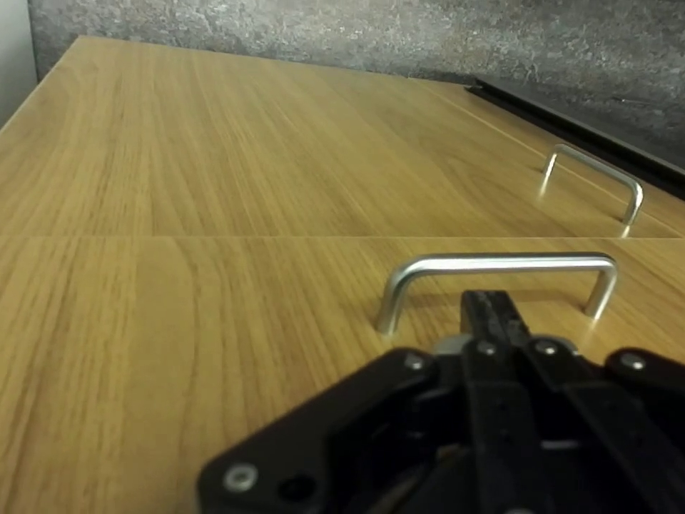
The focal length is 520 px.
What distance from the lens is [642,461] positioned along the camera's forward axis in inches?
3.08

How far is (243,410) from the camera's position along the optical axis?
159 millimetres

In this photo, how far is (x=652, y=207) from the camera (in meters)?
0.415

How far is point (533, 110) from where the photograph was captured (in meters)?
0.647

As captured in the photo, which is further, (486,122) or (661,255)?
(486,122)

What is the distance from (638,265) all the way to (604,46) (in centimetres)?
86.6

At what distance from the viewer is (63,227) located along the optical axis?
0.256m

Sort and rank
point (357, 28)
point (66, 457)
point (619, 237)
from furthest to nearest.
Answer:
point (357, 28) > point (619, 237) > point (66, 457)

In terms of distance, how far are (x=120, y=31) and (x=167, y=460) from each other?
2.650ft

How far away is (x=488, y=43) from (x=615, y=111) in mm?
345

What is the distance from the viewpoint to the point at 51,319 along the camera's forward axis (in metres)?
0.187

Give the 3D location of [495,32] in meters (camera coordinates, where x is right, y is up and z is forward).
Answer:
(0.277, 0.406, 0.927)

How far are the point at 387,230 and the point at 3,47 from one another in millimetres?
613

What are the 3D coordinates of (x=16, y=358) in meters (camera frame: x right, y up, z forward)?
(-0.098, -0.031, 0.168)

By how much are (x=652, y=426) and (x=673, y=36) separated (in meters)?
1.205

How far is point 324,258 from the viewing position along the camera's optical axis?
251 millimetres

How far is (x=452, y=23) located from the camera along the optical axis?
0.905 m

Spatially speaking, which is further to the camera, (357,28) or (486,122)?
(357,28)

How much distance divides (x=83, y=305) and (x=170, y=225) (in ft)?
0.276

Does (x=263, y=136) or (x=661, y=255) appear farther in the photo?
(x=263, y=136)

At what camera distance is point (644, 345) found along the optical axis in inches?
8.80

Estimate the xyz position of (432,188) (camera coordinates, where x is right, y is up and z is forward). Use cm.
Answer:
(6.7, 5.1, 38.1)

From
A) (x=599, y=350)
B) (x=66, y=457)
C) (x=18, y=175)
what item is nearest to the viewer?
(x=66, y=457)
